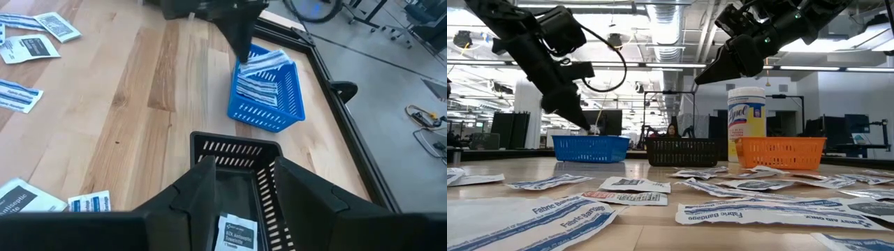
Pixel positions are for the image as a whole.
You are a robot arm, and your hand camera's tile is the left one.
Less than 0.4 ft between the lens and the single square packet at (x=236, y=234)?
No
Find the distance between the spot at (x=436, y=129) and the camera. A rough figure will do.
9 ft
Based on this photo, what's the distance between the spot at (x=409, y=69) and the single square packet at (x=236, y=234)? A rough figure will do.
16 ft
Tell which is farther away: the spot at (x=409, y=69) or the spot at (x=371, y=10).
The spot at (x=371, y=10)
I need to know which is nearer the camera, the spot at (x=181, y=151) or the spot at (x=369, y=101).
The spot at (x=181, y=151)
